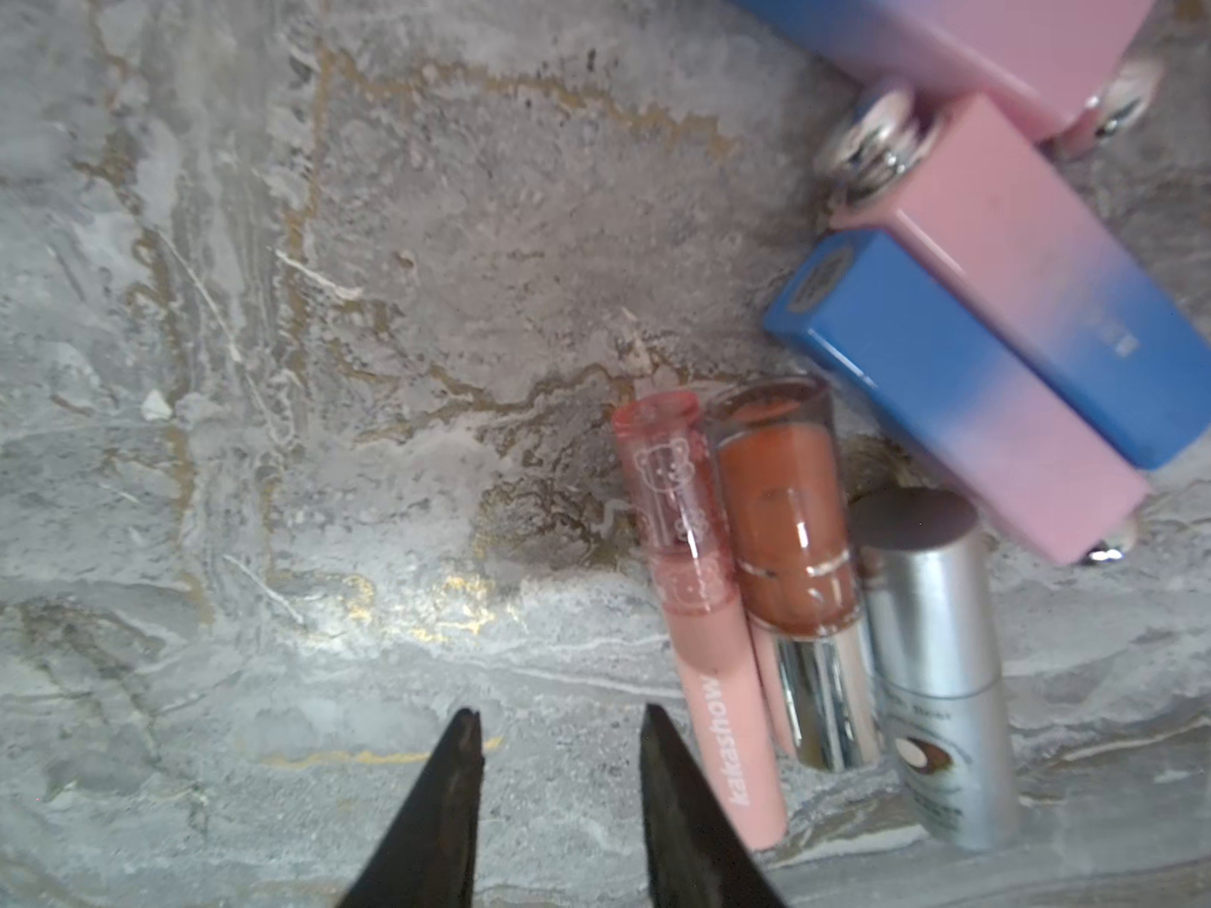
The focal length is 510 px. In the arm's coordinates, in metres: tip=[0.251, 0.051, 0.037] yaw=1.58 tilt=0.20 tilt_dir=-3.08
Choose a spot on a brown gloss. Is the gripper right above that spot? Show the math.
Brown gloss: at (787, 542)
Going straight down, the gripper lands at: (569, 635)
Offset right in the picture ≈ 0.042 m
Offset up in the picture ≈ 0.033 m
Picture right, in the arm's axes = (cos(yaw), sin(yaw)) = (cos(1.58), sin(1.58)) = (-0.009, 1.000)
Picture up, in the arm's axes = (-sin(yaw), cos(yaw)) = (-1.000, -0.009)
Move = offset right × picture right + offset up × picture up = 0.042 × (-0.009, 1.000) + 0.033 × (-1.000, -0.009) = (-0.033, 0.042) m
Goal = tip + move = (0.251, 0.051) + (-0.033, 0.042) = (0.218, 0.093) m
Distance to move = √((-0.033)² + 0.042²) = 0.053 m
Lined up (within 0.02 m)? 0.053 ≥ 0.02, so no
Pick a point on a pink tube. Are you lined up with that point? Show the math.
Pink tube: at (700, 598)
Going straight down, the gripper lands at: (569, 635)
Offset right in the picture ≈ 0.026 m
Offset up in the picture ≈ 0.020 m
Picture right, in the arm's axes = (cos(yaw), sin(yaw)) = (cos(1.58), sin(1.58)) = (-0.009, 1.000)
Picture up, in the arm's axes = (-sin(yaw), cos(yaw)) = (-1.000, -0.009)
Move = offset right × picture right + offset up × picture up = 0.026 × (-0.009, 1.000) + 0.020 × (-1.000, -0.009) = (-0.020, 0.026) m
Goal = tip + move = (0.251, 0.051) + (-0.020, 0.026) = (0.231, 0.077) m
Distance to move = √((-0.020)² + 0.026²) = 0.033 m
Lined up (within 0.02 m)? 0.033 ≥ 0.02, so no
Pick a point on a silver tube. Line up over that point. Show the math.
Silver tube: at (936, 653)
Going straight down, the gripper lands at: (569, 635)
Offset right in the picture ≈ 0.076 m
Offset up in the picture ≈ 0.009 m, after correcting for the viewing angle (in raw pixels, the point is below the landing spot)
Picture right, in the arm's axes = (cos(yaw), sin(yaw)) = (cos(1.58), sin(1.58)) = (-0.009, 1.000)
Picture up, in the arm's axes = (-sin(yaw), cos(yaw)) = (-1.000, -0.009)
Move = offset right × picture right + offset up × picture up = 0.076 × (-0.009, 1.000) + 0.009 × (-1.000, -0.009) = (-0.010, 0.076) m
Goal = tip + move = (0.251, 0.051) + (-0.010, 0.076) = (0.241, 0.127) m
Distance to move = √((-0.010)² + 0.076²) = 0.077 m
Lined up to begin with (within 0.02 m)? 0.077 ≥ 0.02, so no
